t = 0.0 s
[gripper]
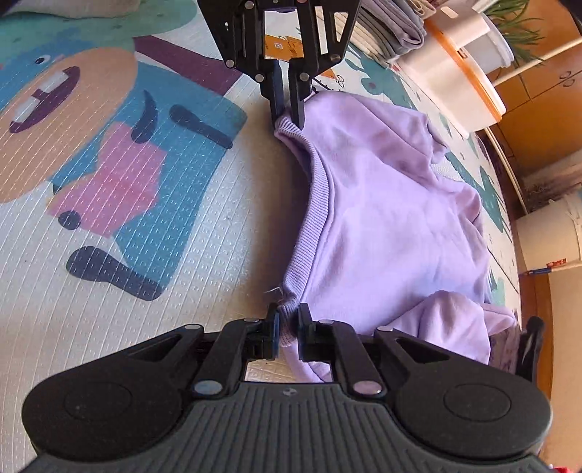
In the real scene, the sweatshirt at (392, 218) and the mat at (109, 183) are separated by 230 mm, point to point.
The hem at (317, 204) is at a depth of 176 mm.
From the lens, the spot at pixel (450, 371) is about 56 mm away.
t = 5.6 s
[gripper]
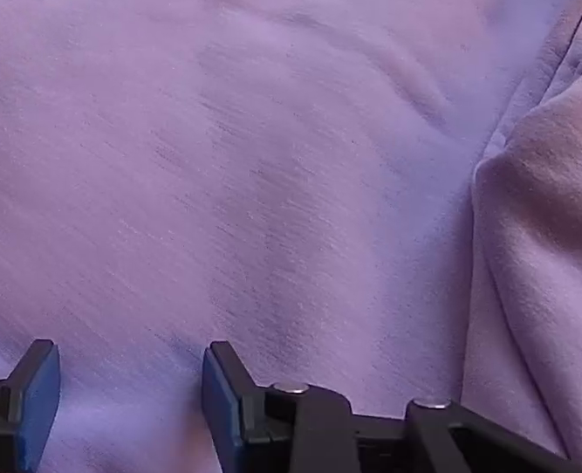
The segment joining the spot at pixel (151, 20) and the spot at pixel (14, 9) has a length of 53 mm.
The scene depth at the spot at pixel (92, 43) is 216 mm.
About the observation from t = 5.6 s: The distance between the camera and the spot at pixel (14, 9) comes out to 219 mm.
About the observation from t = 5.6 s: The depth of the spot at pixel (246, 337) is 172 mm.
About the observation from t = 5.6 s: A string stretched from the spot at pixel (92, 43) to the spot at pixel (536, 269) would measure 164 mm.
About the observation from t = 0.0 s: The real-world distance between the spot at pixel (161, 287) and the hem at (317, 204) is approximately 110 mm.
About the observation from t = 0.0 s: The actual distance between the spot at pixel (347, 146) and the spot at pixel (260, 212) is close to 116 mm.
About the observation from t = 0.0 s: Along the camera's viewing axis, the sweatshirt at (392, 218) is 236 mm out.
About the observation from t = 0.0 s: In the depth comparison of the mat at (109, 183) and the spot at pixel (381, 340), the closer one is the spot at pixel (381, 340).
